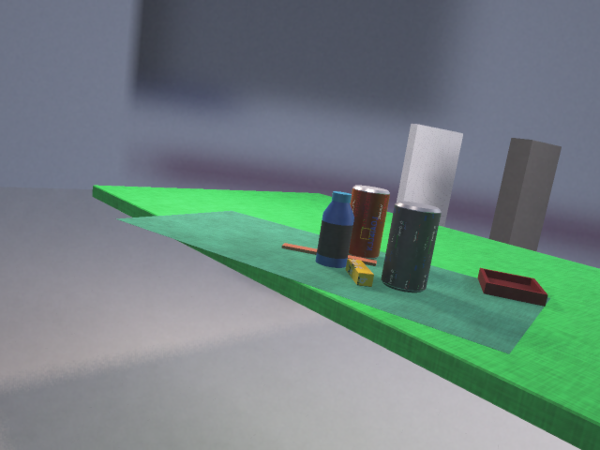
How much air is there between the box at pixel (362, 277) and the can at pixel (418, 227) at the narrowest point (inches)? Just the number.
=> 0.8
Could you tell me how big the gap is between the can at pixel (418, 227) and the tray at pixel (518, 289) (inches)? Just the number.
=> 3.8
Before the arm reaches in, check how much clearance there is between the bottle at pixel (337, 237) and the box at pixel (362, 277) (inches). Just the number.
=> 0.5
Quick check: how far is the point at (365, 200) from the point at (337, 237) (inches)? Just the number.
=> 4.3
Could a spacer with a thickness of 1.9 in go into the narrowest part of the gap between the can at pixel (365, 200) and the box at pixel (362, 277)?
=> yes
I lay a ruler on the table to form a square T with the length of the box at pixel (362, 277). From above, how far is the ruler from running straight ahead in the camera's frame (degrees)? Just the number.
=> 83
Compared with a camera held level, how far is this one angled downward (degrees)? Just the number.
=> 10
